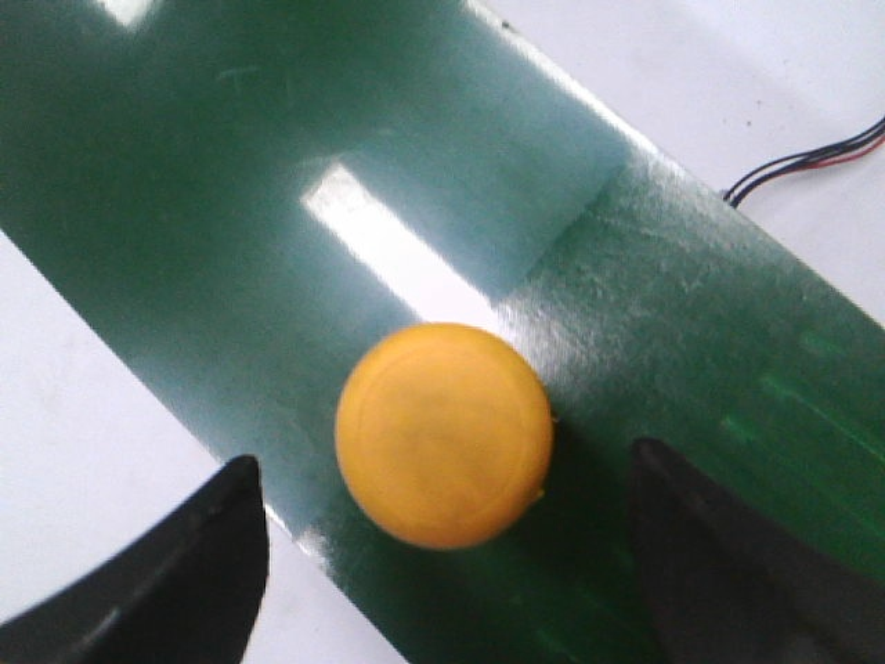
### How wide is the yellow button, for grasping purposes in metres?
About 0.045 m across.

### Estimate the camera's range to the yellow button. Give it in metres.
About 0.136 m.

